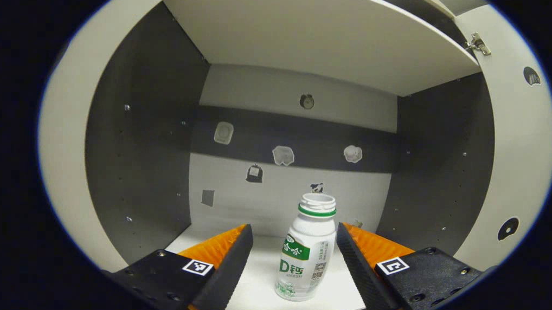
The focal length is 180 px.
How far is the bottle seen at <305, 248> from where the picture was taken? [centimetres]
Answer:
14.9
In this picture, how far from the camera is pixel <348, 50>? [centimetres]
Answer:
22.5
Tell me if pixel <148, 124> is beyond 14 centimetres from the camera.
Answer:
Yes
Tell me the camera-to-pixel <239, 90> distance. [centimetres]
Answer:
36.2
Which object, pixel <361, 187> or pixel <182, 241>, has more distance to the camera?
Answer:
pixel <361, 187>
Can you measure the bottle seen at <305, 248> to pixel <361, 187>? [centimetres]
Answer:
30.4
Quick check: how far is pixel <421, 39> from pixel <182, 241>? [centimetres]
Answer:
60.1
